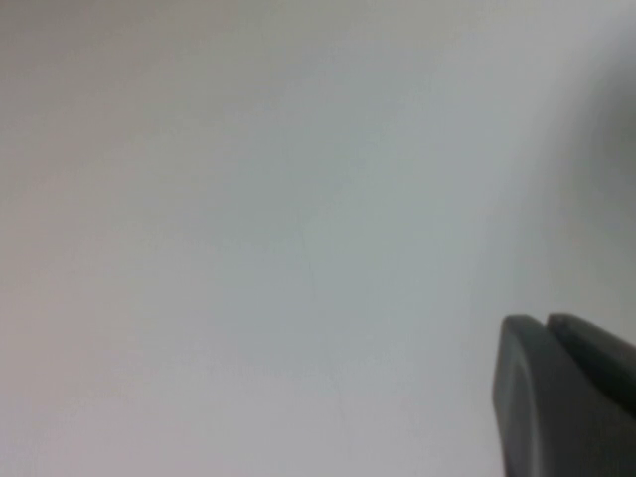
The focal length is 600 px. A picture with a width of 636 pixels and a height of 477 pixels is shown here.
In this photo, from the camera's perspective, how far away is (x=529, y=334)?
95 millimetres

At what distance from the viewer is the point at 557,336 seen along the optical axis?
0.315ft

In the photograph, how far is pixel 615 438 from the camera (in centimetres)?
4.7

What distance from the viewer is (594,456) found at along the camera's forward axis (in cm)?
4.6

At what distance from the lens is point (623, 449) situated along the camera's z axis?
0.152 feet

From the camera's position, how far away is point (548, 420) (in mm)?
49
